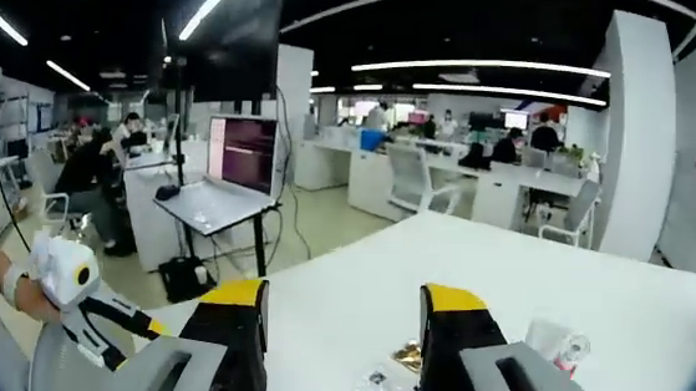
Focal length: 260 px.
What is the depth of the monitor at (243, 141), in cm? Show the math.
Physical size ≈ 21.1 cm
Endpoints: (243, 117), (243, 186)
Size in the image = 186 - 117 = 69 px
Distance = focal length × physical size / size in the image = 260 × 21.1 / 69 = 79.5 cm
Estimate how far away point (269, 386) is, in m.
0.277
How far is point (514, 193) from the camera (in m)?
1.883
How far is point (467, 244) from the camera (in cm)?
78.7
